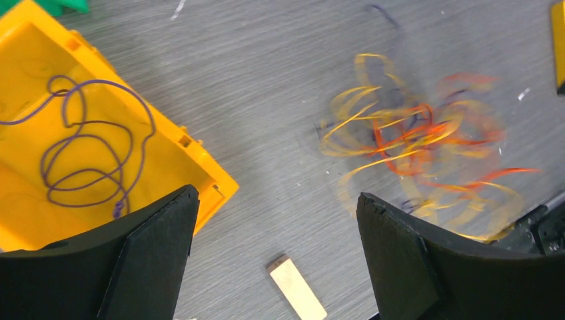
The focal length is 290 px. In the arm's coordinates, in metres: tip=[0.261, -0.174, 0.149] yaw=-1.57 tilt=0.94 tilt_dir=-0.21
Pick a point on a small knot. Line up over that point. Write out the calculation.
Small knot: at (118, 207)
Going straight down, the gripper lands at: (240, 185)
Error right in the picture ~ -0.106 m
Error up in the picture ~ -0.017 m
Picture right, in the arm's axes = (cos(yaw), sin(yaw)) = (cos(-1.57), sin(-1.57)) = (0.001, -1.000)
Picture up, in the arm's axes = (-sin(yaw), cos(yaw)) = (1.000, 0.001)
Move = error right * picture right + error up * picture up = -0.106 * (0.001, -1.000) + (-0.017) * (1.000, 0.001) = (-0.017, 0.106) m
Target = tip + move = (0.261, -0.174) + (-0.017, 0.106) = (0.244, -0.068) m
Distance to move = sqrt((-0.017)**2 + 0.106**2) = 0.107 m
Lined up before the move (within 0.02 m)? 0.107 >= 0.02, so no
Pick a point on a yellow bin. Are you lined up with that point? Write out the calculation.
Yellow bin: at (46, 51)
Going straight down, the gripper lands at: (240, 185)
Error right in the picture ~ -0.142 m
Error up in the picture ~ 0.096 m
Picture right, in the arm's axes = (cos(yaw), sin(yaw)) = (cos(-1.57), sin(-1.57)) = (0.001, -1.000)
Picture up, in the arm's axes = (-sin(yaw), cos(yaw)) = (1.000, 0.001)
Move = error right * picture right + error up * picture up = -0.142 * (0.001, -1.000) + 0.096 * (1.000, 0.001) = (0.096, 0.142) m
Target = tip + move = (0.261, -0.174) + (0.096, 0.142) = (0.357, -0.032) m
Distance to move = sqrt(0.096**2 + 0.142**2) = 0.171 m
Lined up (within 0.02 m)? 0.171 >= 0.02, so no
